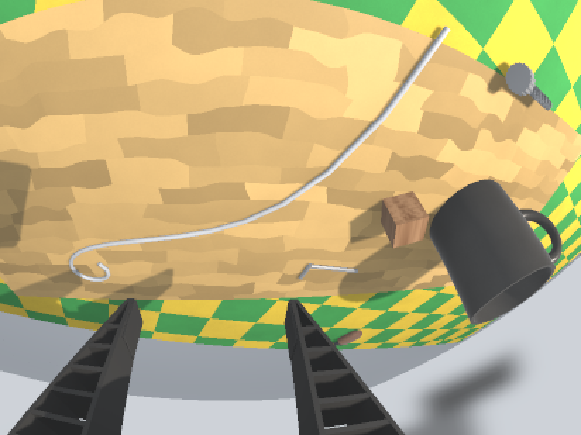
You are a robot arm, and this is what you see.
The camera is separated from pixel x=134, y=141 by 12.6 centimetres.
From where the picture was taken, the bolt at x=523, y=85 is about 12.1 centimetres away.
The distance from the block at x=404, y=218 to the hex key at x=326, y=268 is 8.0 centimetres.
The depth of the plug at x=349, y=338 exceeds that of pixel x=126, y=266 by 17.0 centimetres.
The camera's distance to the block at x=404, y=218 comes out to 17.6 centimetres.
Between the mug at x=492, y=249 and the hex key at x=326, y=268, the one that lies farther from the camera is the hex key.
